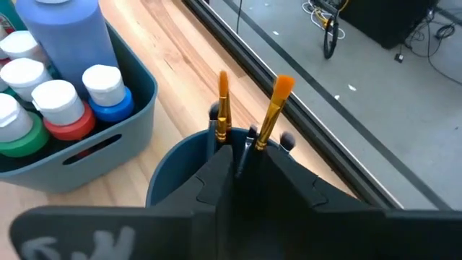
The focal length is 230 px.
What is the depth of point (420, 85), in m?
1.751
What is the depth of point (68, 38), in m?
0.161
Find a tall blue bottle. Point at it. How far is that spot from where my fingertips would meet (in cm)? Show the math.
Where the fingertips would meet: at (251, 170), depth ≈ 10.9 cm
Tall blue bottle: at (61, 32), depth ≈ 15.6 cm
Forward = object depth − fingertip depth = 15.6 − 10.9 = 4.7 cm
Right of the fingertips ≈ -12.4 cm
Down from the fingertips ≈ -8.5 cm
Total distance = √(forward² + right² + down²) = √(4.7² + (-12.4)² + (-8.5)²) = 15.8 cm
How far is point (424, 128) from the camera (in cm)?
151.6
